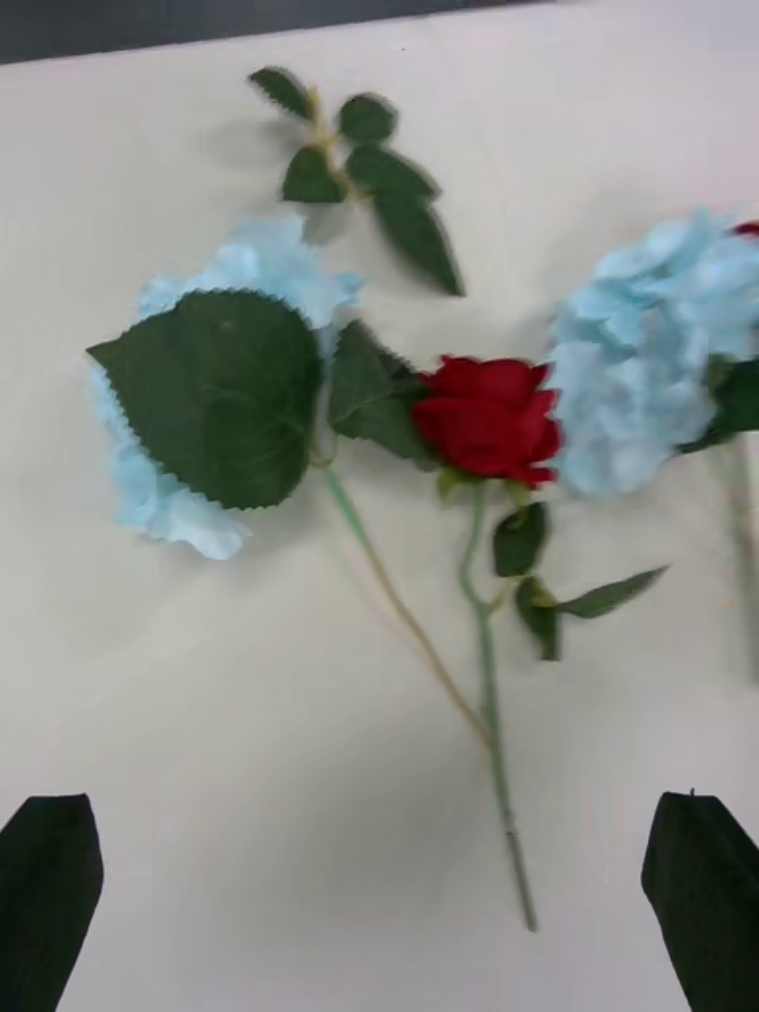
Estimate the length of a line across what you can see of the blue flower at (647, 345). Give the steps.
Actual size ~ 16.1 cm
Edge pixels: (562, 476), (727, 223)
Size in the image = sqrt((727 - 562)**2 + (476 - 223)**2) = 302 px
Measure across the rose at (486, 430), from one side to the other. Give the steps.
Actual size ~ 5.8 cm
Edge pixels: (477, 474), (502, 359)
Size in the image = sqrt((502 - 477)**2 + (474 - 359)**2) = 118 px
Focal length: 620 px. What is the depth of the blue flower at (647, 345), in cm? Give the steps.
Distance from the camera = focal length * actual size / size in the image = 620 * 16.1 / 302 = 33.1 cm
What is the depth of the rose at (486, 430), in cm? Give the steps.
Distance from the camera = focal length * actual size / size in the image = 620 * 5.8 / 118 = 30.5 cm
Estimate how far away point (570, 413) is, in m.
0.354
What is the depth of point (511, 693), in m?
0.363
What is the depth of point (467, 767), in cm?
34.9
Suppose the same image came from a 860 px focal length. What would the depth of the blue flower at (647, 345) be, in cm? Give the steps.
Distance from the camera = focal length * actual size / size in the image = 860 * 16.1 / 302 = 45.8 cm
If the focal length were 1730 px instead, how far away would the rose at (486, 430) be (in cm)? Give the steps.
Distance from the camera = focal length * actual size / size in the image = 1730 * 5.8 / 118 = 85.0 cm
